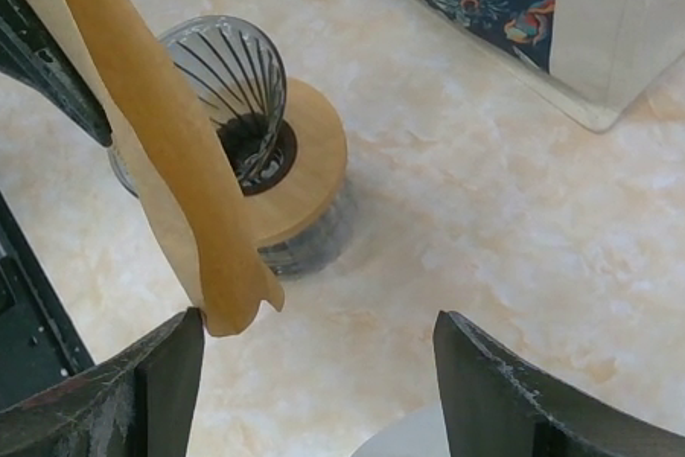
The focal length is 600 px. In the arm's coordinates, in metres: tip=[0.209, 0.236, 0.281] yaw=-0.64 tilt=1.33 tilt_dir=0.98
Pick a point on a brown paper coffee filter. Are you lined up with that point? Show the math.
Brown paper coffee filter: pixel (166, 139)
Going straight down, the gripper lands at: (394, 453)
Error right in the picture ≈ -0.025 m
Error up in the picture ≈ 0.028 m
Picture right, in the arm's axes = (cos(yaw), sin(yaw)) = (cos(-0.64), sin(-0.64)) = (0.802, -0.597)
Picture up, in the arm's axes = (-sin(yaw), cos(yaw)) = (0.597, 0.802)
Move = error right * picture right + error up * picture up = -0.025 * (0.802, -0.597) + 0.028 * (0.597, 0.802) = (-0.003, 0.037) m
New position = tip + move = (0.209, 0.236) + (-0.003, 0.037) = (0.206, 0.273) m
Length of the move = sqrt((-0.003)^2 + 0.037^2) = 0.037 m
Lined up (within 0.02 m)? 0.037 >= 0.02, so no
